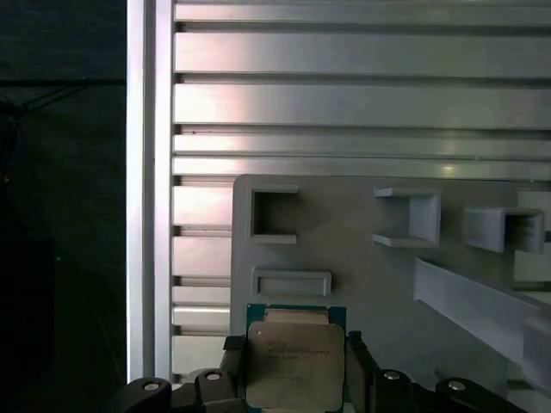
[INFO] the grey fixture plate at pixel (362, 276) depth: 26.2 centimeters
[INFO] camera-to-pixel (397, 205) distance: 26.0 centimeters
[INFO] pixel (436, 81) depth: 26.4 centimeters
